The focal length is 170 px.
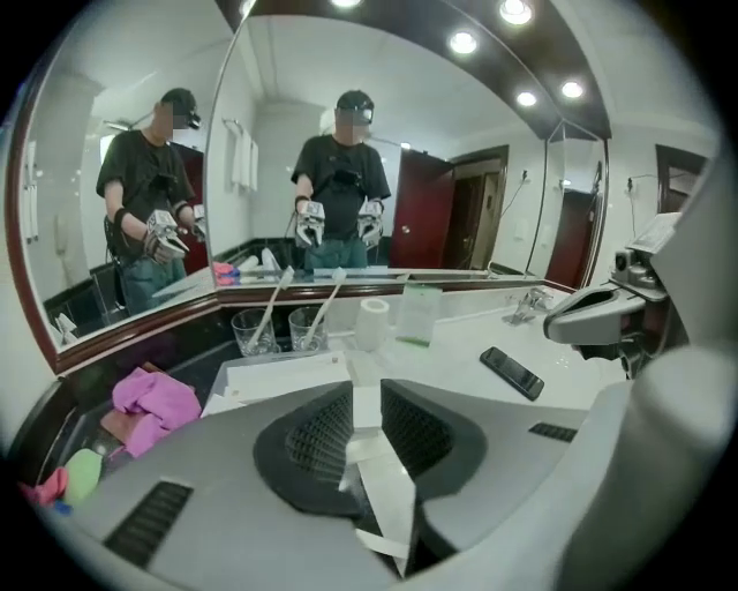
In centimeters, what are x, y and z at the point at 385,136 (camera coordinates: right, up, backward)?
(22.2, 164.5, -147.0)

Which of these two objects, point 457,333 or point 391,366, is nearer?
point 391,366

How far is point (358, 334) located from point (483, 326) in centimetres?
44.0

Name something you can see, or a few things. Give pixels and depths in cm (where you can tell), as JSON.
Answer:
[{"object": "folded white packet", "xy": [388, 498]}, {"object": "toilet roll", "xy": [371, 323], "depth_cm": 36.7}, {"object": "glasses", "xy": [255, 333]}]

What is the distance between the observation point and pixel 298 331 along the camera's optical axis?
31.8 centimetres

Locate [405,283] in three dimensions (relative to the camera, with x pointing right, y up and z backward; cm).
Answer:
(10.2, 2.2, -42.8)

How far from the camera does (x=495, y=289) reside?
22.72 inches

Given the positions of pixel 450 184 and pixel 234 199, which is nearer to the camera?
pixel 234 199

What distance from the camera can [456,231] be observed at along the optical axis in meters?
2.19

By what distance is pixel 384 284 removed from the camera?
0.42m

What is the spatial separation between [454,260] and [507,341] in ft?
7.17

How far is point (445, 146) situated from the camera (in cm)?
154.6

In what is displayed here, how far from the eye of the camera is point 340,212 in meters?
0.89

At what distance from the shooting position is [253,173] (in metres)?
1.00

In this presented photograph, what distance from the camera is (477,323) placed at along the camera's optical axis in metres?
0.53

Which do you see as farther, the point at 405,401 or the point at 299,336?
the point at 299,336

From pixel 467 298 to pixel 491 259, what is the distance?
121.0cm

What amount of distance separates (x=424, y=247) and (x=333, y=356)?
196.0 centimetres
